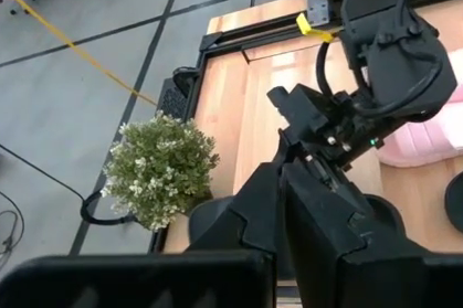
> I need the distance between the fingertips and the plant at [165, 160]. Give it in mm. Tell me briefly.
Roughly 440 mm.
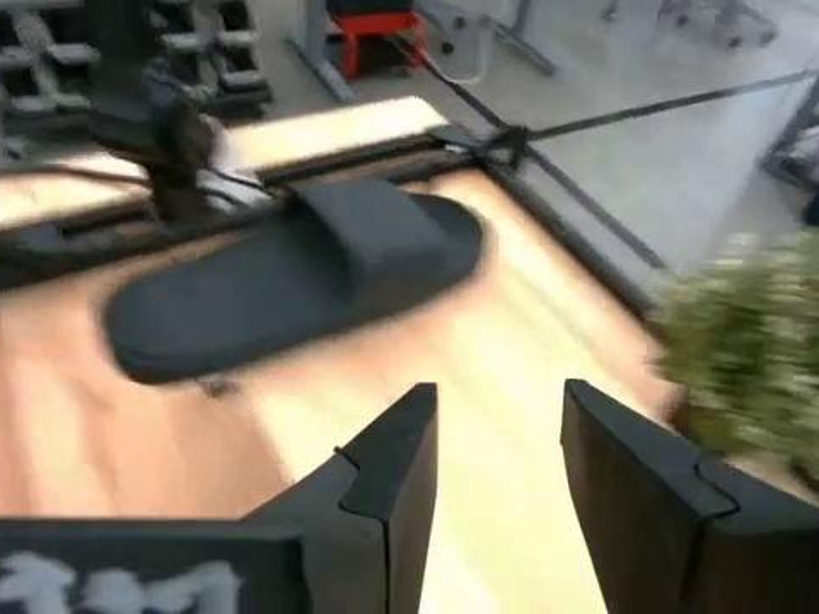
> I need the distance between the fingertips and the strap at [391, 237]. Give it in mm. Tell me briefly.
Roughly 221 mm.
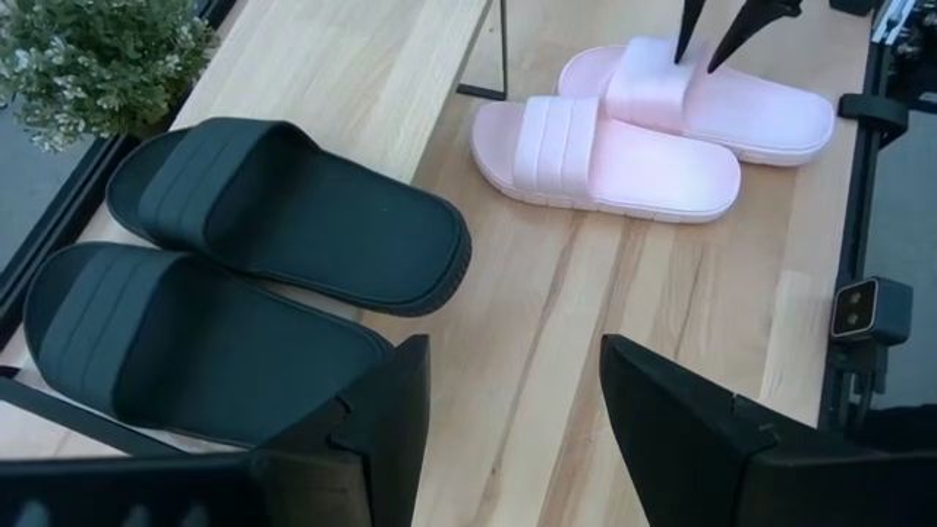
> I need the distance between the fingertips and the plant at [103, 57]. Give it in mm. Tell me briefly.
Roughly 430 mm.
